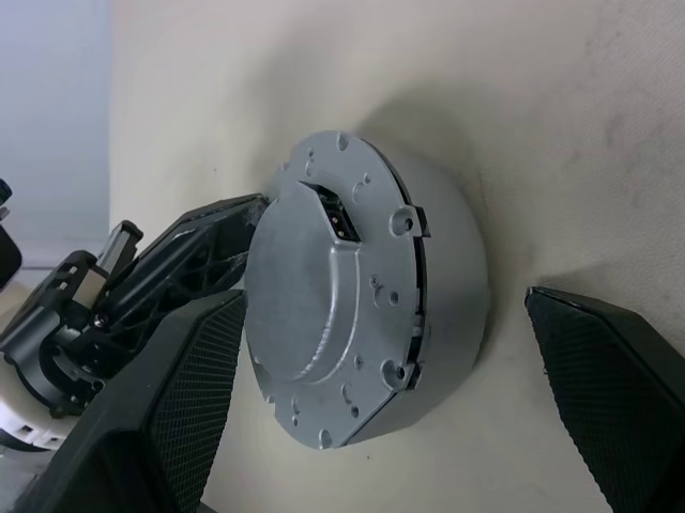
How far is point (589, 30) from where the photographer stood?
3.59 inches

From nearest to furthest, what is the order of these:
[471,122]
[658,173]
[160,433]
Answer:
[160,433] → [658,173] → [471,122]

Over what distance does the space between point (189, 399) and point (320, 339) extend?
0.044 metres

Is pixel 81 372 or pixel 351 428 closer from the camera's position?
pixel 351 428

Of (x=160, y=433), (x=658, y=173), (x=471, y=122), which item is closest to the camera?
(x=160, y=433)

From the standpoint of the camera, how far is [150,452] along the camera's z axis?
0.054 meters

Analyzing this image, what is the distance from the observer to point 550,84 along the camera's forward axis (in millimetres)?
97

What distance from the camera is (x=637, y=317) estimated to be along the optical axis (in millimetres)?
73

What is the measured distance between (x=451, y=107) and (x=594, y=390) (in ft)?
0.266

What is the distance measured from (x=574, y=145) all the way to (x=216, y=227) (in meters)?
0.110

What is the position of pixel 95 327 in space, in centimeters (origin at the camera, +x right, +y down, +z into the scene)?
(-8.7, 2.6, 15.0)

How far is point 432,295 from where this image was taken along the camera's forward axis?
3.63 inches

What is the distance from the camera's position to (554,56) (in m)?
0.096

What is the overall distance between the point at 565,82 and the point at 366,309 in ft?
0.226

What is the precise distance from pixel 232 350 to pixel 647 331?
7.7cm

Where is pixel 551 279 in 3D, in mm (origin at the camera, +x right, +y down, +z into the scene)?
(49, 6, 96)

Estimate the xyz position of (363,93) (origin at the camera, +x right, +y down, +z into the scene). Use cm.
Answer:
(0.9, -5.7, 14.9)

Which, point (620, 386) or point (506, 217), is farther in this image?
point (506, 217)

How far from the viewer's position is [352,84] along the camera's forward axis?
0.153 m

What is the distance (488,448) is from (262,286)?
0.077m

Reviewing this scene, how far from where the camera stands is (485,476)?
10.3 cm

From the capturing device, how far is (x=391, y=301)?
95 mm

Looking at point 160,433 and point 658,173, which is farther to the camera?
point 658,173
